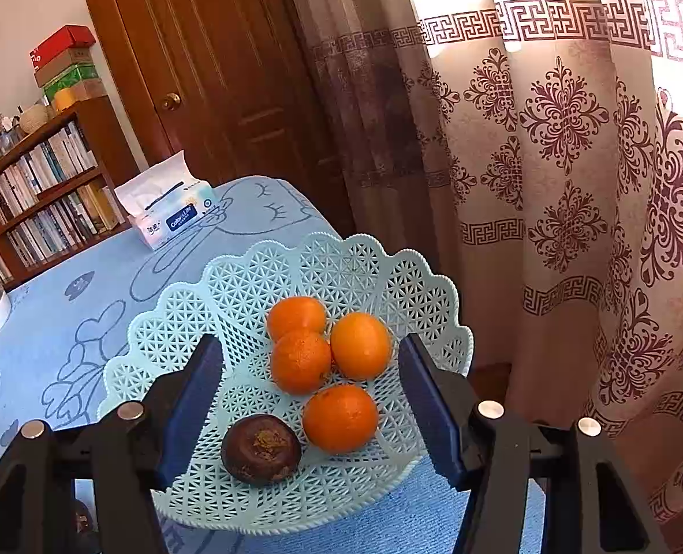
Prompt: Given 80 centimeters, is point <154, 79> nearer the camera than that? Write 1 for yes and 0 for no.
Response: 0

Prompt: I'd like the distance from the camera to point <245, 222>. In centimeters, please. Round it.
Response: 44 centimeters

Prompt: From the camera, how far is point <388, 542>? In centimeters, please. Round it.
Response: 13 centimeters

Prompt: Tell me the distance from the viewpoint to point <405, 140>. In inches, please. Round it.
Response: 37 inches

